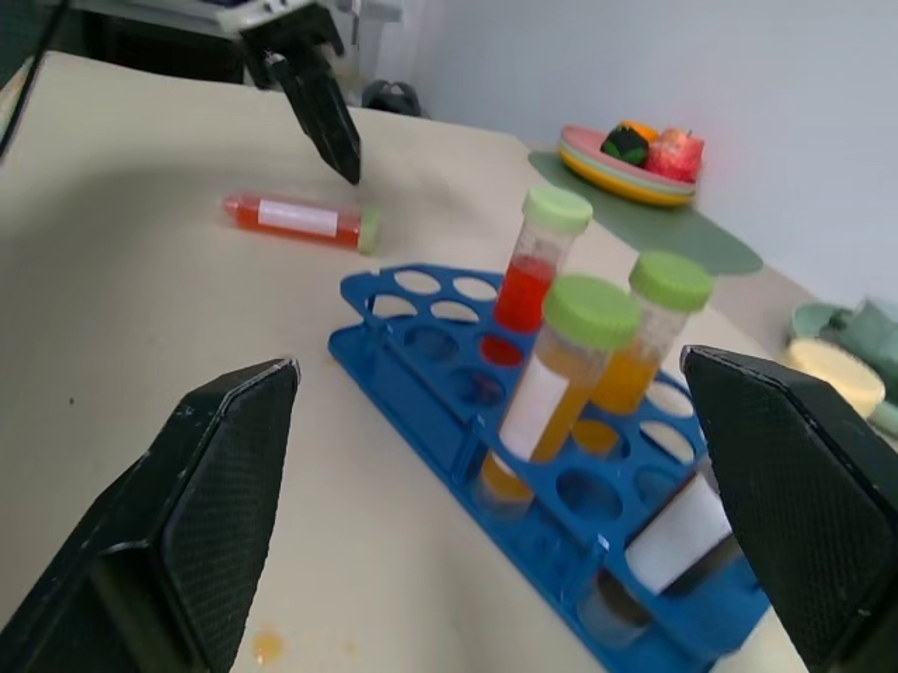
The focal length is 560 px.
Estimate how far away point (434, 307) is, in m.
0.348
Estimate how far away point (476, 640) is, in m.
0.212
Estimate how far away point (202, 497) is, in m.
0.064
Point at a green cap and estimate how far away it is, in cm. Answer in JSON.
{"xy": [587, 309], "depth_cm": 20.2}
